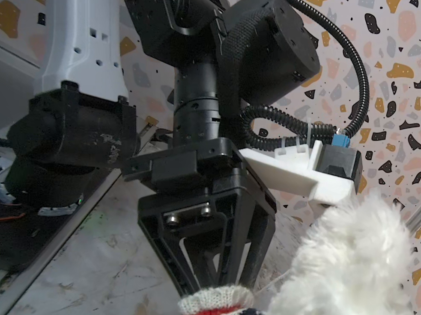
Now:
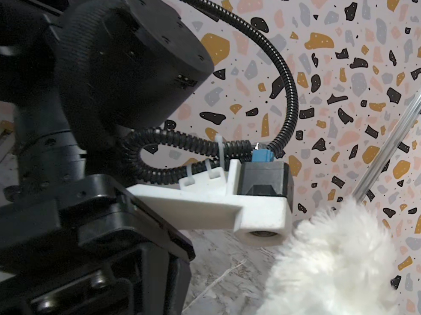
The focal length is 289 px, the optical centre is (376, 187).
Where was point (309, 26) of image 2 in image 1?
[394, 57]
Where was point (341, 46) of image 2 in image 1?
[420, 77]
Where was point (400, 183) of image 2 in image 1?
out of view
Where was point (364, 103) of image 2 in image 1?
out of view
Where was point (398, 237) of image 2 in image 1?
out of view
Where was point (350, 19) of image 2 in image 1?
out of view
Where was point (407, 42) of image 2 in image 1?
out of view
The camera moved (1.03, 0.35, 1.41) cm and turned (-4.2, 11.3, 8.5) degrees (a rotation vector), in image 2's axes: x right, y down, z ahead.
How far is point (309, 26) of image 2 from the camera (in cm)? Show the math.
Same point in image 1: (394, 57)
Lens distortion: small, but non-square pixels can throw off triangulation
Estimated depth ≈ 69.3 cm
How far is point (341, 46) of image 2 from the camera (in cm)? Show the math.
Same point in image 1: (420, 77)
Lens distortion: small, but non-square pixels can throw off triangulation
Estimated depth ≈ 75.5 cm
